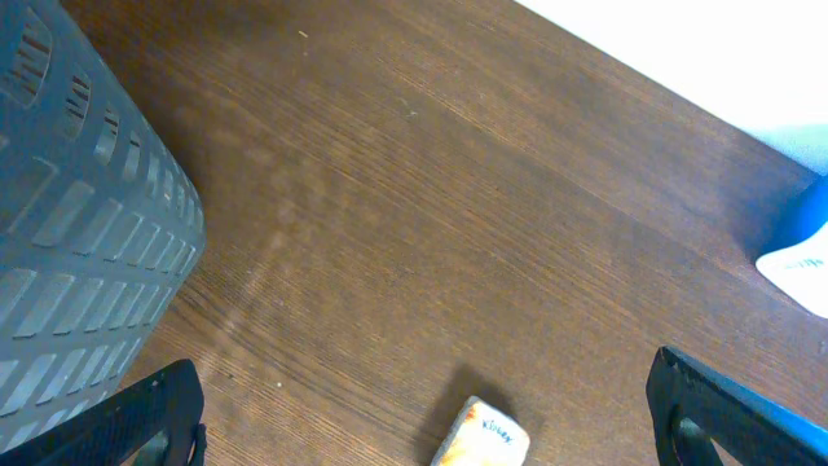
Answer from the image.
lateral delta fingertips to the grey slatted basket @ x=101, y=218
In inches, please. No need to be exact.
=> 5 inches left
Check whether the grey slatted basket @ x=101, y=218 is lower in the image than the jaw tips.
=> no
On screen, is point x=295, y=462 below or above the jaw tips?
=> below
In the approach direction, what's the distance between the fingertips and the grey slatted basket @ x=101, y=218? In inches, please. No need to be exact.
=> ~4 inches
